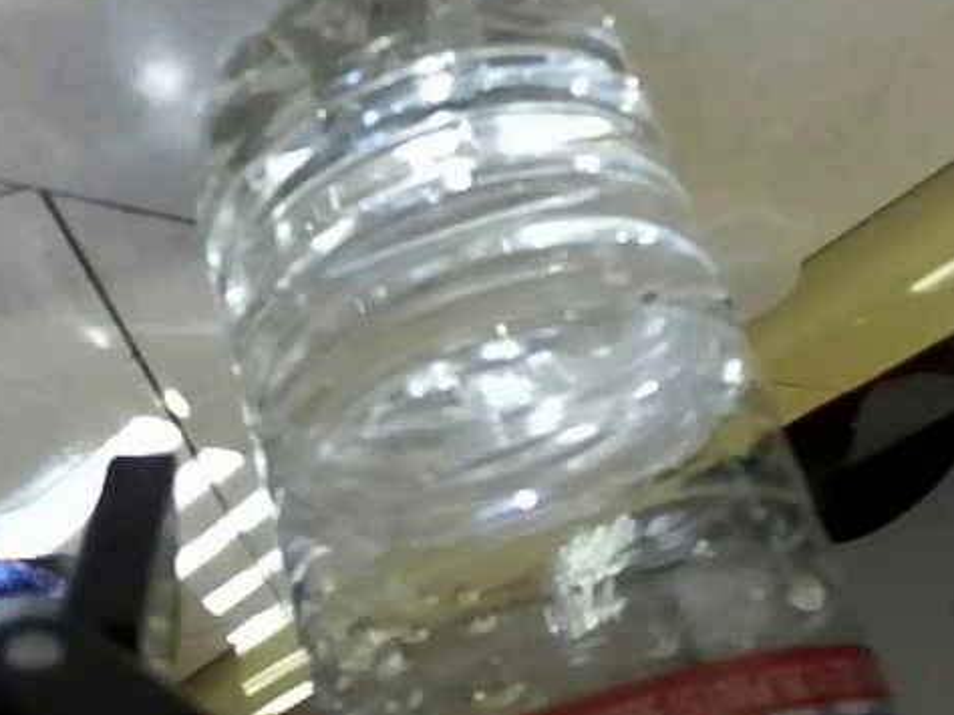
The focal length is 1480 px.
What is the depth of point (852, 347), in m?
0.31
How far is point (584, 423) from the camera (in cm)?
16.2
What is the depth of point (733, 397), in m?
0.17
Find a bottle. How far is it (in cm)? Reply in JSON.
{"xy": [415, 208], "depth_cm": 17.3}
